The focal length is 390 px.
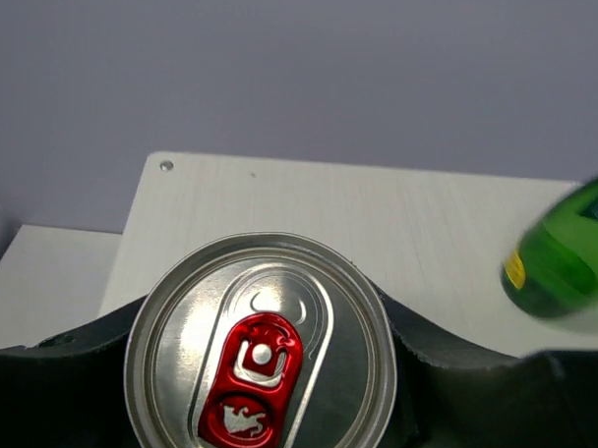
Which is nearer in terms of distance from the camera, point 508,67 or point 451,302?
point 451,302

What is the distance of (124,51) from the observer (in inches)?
17.08

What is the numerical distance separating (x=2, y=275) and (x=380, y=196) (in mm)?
633

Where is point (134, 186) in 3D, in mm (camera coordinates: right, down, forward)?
(-260, -60, 601)

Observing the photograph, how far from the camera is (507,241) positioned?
343mm

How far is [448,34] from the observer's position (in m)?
0.409

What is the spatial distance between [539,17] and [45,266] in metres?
0.771

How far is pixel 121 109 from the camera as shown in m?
0.493

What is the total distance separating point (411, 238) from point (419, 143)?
0.235m

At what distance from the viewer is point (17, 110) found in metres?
0.501

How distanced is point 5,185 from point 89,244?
15.8 cm

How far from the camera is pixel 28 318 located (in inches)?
22.89

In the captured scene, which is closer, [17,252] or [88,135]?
[88,135]

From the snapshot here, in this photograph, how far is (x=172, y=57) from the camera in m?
0.437

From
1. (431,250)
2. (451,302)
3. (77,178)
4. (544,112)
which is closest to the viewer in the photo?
(451,302)

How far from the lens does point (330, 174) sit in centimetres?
36.7

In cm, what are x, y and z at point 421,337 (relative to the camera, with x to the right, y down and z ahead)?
(2.7, 2.5, 8.3)

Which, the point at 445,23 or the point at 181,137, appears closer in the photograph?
the point at 445,23

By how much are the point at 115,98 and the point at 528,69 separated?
0.494 metres

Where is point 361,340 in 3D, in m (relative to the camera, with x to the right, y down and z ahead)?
(0.013, 0.024, 0.080)

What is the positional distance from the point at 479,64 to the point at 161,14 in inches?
13.82

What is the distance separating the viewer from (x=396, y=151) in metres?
0.534

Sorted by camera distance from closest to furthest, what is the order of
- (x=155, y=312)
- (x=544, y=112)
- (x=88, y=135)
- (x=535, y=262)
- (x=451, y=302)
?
(x=155, y=312)
(x=535, y=262)
(x=451, y=302)
(x=544, y=112)
(x=88, y=135)
